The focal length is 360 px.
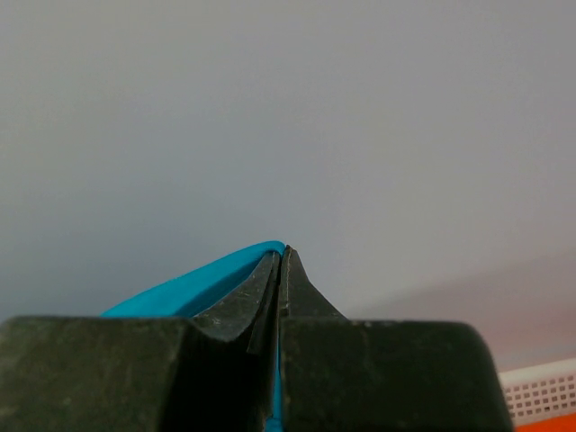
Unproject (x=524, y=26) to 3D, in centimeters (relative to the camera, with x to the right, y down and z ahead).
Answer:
(18.8, -15.4, 28.8)

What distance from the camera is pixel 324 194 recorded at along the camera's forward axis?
0.32 metres

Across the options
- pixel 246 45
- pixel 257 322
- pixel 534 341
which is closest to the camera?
pixel 257 322

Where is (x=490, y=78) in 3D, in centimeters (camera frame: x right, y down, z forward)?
(16.4, -11.4, 29.5)

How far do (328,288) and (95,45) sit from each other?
0.999 feet

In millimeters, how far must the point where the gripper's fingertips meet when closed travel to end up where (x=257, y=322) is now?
71

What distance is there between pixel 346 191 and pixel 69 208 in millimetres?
259

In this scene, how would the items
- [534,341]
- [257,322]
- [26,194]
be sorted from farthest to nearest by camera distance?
[534,341] > [26,194] > [257,322]

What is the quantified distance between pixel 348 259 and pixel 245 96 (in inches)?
6.97

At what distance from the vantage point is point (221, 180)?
321 millimetres

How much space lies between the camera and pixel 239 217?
0.33 metres

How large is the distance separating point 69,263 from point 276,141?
0.770 feet

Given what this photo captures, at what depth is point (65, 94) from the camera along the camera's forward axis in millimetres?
311

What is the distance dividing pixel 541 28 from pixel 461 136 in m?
0.11

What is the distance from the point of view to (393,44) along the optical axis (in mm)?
293

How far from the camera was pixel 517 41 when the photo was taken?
0.952 feet

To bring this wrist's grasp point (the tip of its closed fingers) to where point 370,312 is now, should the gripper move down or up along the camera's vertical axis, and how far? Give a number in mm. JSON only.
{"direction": "down", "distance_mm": 88}

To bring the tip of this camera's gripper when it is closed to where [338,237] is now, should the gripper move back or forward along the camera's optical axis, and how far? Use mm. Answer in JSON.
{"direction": "forward", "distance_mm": 181}

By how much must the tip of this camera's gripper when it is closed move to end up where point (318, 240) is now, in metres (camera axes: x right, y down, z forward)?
(0.027, 0.006, 0.182)

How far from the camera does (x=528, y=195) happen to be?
320 mm

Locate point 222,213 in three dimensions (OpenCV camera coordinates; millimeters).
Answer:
(-67, 0, 327)

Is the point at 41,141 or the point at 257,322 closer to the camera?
the point at 257,322

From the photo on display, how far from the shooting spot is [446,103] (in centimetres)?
29.9

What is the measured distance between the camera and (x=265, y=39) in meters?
0.30

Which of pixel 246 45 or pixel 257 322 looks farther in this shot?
pixel 246 45

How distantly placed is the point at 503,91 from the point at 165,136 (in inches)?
11.61

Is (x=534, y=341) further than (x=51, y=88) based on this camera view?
Yes
